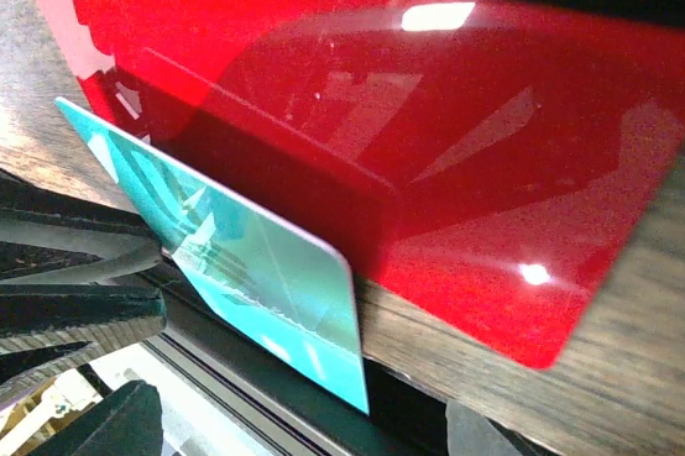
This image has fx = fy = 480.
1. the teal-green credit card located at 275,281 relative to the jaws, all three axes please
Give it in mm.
left by 5, up by 33, back by 6
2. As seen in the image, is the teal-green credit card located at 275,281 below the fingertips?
no
